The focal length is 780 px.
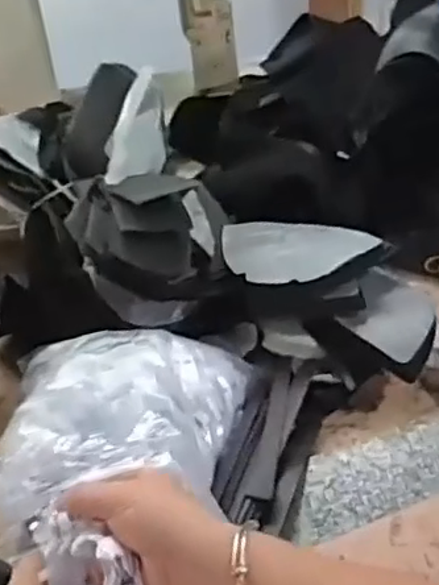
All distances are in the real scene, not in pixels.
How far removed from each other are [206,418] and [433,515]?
20.5 centimetres

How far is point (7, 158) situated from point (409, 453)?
0.492 metres

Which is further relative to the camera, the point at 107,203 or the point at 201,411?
the point at 107,203

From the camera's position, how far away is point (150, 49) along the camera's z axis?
159.1cm

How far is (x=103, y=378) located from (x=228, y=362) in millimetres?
147

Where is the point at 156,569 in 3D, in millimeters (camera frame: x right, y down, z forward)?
(-37, 166, 457)

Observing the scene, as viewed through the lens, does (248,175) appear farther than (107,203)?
Yes

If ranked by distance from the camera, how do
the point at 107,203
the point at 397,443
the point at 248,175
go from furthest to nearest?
the point at 248,175 → the point at 107,203 → the point at 397,443

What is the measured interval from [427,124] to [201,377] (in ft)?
1.355

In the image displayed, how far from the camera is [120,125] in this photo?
0.753 m

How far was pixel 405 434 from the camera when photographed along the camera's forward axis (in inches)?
26.43

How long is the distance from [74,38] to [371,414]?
116.2 centimetres

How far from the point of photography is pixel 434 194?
0.888 m

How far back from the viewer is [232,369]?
735 mm

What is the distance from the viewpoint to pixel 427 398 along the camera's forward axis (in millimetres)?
718

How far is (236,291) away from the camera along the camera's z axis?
2.565 ft

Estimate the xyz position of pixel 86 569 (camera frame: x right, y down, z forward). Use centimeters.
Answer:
(-8.6, 18.2, 50.6)

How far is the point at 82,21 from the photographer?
5.184 ft

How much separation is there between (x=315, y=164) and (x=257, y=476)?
16.14 inches

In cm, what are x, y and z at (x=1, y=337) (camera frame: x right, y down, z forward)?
(-22.7, 4.9, 83.3)

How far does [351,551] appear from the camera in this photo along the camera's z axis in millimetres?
576

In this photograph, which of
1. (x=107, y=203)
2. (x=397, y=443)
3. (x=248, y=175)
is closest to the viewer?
(x=397, y=443)

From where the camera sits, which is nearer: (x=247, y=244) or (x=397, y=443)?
(x=397, y=443)
